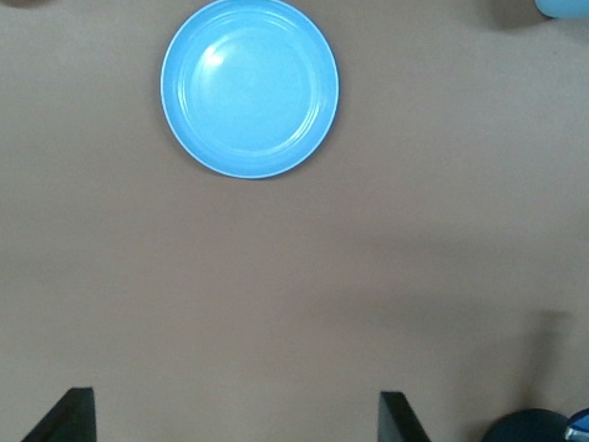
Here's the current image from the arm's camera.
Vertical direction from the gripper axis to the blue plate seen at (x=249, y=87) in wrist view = up
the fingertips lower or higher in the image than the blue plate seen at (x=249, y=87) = lower
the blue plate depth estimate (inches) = 22
